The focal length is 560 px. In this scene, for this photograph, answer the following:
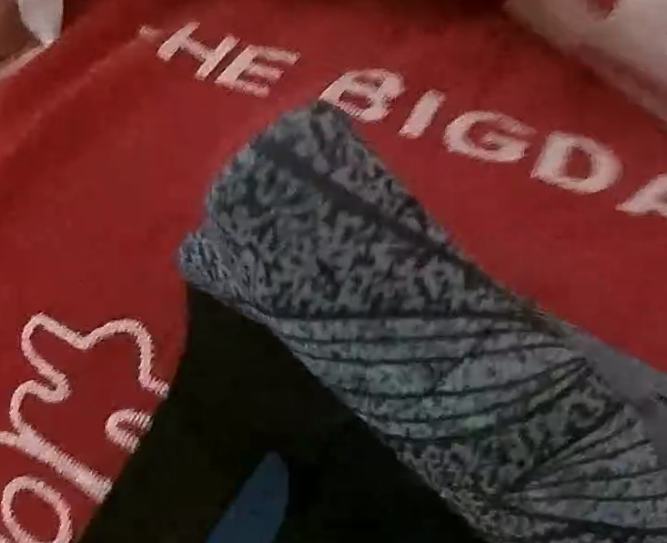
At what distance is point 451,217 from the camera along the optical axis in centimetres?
17.6

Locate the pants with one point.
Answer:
[455,347]

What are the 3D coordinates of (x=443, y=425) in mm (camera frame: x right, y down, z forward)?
(15, 22, 77)

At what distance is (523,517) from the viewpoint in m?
0.073

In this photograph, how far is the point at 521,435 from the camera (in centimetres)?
7.4

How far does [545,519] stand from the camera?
72 millimetres

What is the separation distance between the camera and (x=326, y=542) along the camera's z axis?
0.419 feet

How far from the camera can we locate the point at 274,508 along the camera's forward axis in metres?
0.103

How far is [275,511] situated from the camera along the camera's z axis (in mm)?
104

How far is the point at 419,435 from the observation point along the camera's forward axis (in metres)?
0.079
